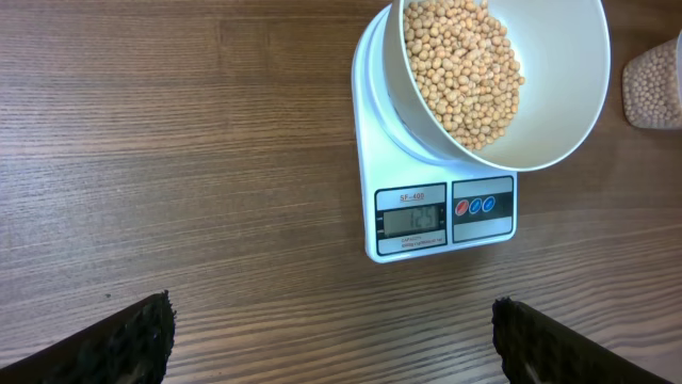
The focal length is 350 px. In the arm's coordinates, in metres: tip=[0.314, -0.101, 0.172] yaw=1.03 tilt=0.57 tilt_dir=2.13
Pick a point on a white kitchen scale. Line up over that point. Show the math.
White kitchen scale: pixel (439, 198)
Going straight down, the gripper lands at: (274, 245)
Offset right in the picture ≈ 0.135 m
Offset up in the picture ≈ 0.039 m
Picture right, in the arm's axes = (cos(yaw), sin(yaw)) = (cos(1.03), sin(1.03)) = (0.515, 0.857)
Picture up, in the arm's axes = (-sin(yaw), cos(yaw)) = (-0.857, 0.515)
Move = offset right * picture right + offset up * picture up = 0.135 * (0.515, 0.857) + 0.039 * (-0.857, 0.515) = (0.036, 0.136) m
New position = tip + move = (0.314, -0.101) + (0.036, 0.136) = (0.350, 0.035) m
Distance to move = sqrt(0.036^2 + 0.136^2) = 0.141 m
Lined up to begin with (within 0.02 m)? 0.141 >= 0.02, so no
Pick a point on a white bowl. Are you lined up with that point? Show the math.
White bowl: pixel (557, 28)
Going straight down, the gripper lands at: (274, 245)
Offset right in the picture ≈ 0.204 m
Offset up in the picture ≈ 0.170 m
Picture right, in the arm's axes = (cos(yaw), sin(yaw)) = (cos(1.03), sin(1.03)) = (0.515, 0.857)
Picture up, in the arm's axes = (-sin(yaw), cos(yaw)) = (-0.857, 0.515)
Move = offset right * picture right + offset up * picture up = 0.204 * (0.515, 0.857) + 0.170 * (-0.857, 0.515) = (-0.041, 0.262) m
New position = tip + move = (0.314, -0.101) + (-0.041, 0.262) = (0.273, 0.161) m
Distance to move = sqrt((-0.041)^2 + 0.262^2) = 0.265 m
Lined up (within 0.02 m)? 0.265 >= 0.02, so no
